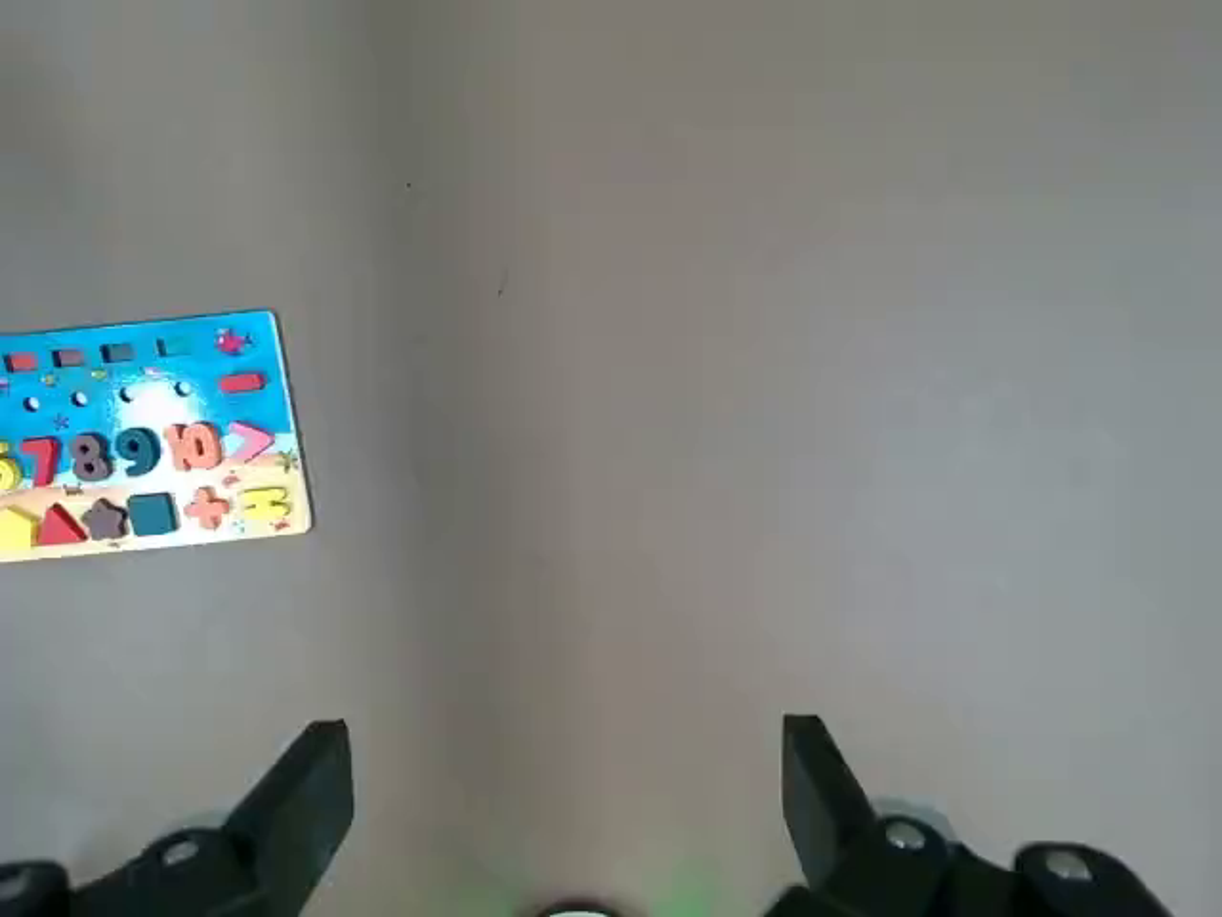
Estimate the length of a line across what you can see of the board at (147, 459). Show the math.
Real size ≈ 17.9 cm
Opposite edges: (135, 324), (156, 546)
Apparent size = √((156 − 135)² + (546 − 324)²) = 223 px
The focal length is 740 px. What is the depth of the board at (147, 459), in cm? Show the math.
Depth = focal length × real size ÷ apparent size = 740 × 17.9 ÷ 223 = 59.4 cm
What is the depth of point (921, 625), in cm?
61.3
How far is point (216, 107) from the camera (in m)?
0.54
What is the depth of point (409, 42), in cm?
53.1
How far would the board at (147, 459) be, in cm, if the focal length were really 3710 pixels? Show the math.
Depth = focal length × real size ÷ apparent size = 3710 × 17.9 ÷ 223 = 297.8 cm
